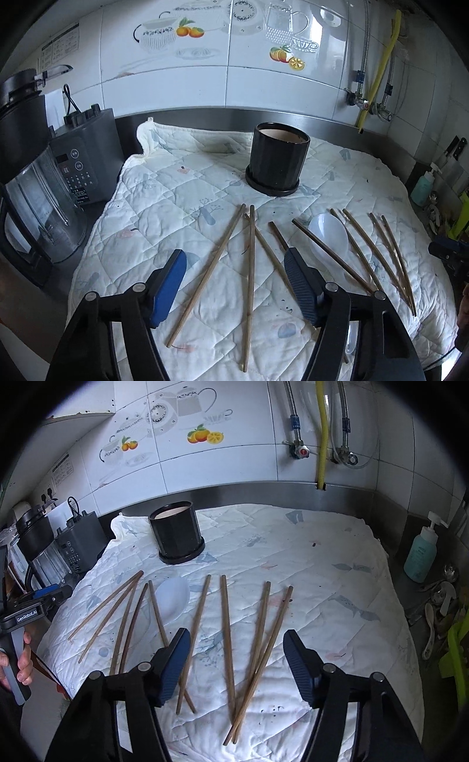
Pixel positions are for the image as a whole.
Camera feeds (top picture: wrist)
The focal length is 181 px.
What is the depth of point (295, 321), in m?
0.169
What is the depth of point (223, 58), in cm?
32.4
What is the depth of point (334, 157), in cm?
47.4
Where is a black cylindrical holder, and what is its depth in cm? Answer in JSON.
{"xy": [277, 158], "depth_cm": 29.1}
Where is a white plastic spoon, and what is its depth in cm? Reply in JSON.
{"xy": [330, 234], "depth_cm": 26.1}
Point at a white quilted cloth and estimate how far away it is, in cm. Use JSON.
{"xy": [165, 205], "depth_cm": 29.5}
